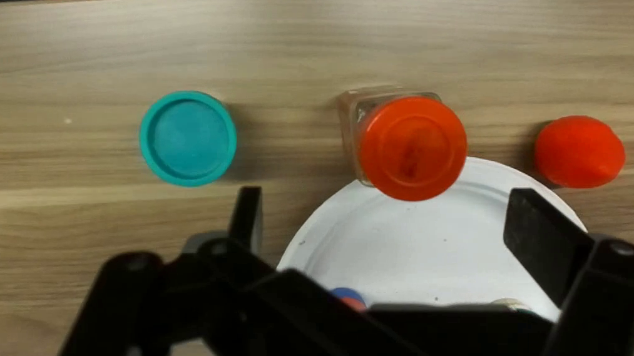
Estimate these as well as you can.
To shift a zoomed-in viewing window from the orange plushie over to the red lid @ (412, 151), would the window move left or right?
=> Left
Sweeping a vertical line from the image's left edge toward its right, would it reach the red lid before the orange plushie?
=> Yes
